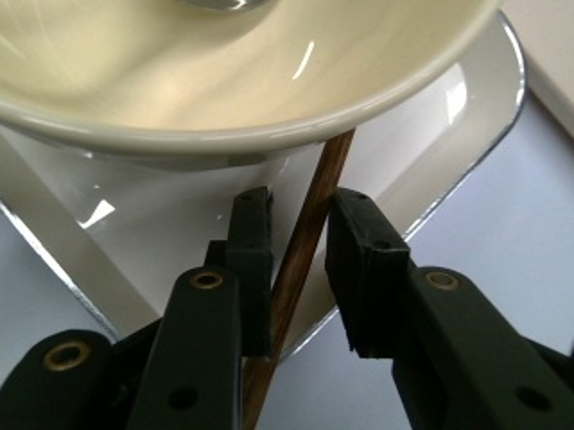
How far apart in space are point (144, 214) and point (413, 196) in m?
0.083

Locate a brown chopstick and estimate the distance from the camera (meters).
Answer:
(302,242), 0.090 meters

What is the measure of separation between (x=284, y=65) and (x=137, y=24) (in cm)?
4.4

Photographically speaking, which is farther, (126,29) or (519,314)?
(519,314)

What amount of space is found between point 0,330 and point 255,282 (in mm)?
77

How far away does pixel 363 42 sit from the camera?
9.8 centimetres

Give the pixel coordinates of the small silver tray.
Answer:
(456, 117)

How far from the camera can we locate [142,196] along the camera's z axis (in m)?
0.110

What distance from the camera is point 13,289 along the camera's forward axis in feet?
0.329

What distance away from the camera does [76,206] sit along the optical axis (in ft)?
0.346

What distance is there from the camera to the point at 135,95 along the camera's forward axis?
0.105 metres

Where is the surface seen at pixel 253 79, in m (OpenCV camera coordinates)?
(-0.010, -0.039, 0.113)

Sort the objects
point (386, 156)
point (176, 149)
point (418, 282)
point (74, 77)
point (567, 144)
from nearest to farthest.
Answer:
point (176, 149) < point (418, 282) < point (74, 77) < point (386, 156) < point (567, 144)

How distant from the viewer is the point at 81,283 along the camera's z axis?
0.096 meters

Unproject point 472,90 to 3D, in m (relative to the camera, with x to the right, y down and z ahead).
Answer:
(0.065, -0.044, 0.142)

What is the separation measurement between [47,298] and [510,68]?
0.160 meters

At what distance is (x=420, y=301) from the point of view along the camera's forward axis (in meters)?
0.067

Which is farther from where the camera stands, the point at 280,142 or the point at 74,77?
the point at 74,77

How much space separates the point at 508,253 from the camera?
0.138 metres

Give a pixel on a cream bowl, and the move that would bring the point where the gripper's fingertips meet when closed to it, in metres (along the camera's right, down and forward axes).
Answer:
(176, 99), offset (-0.033, -0.034, -0.005)
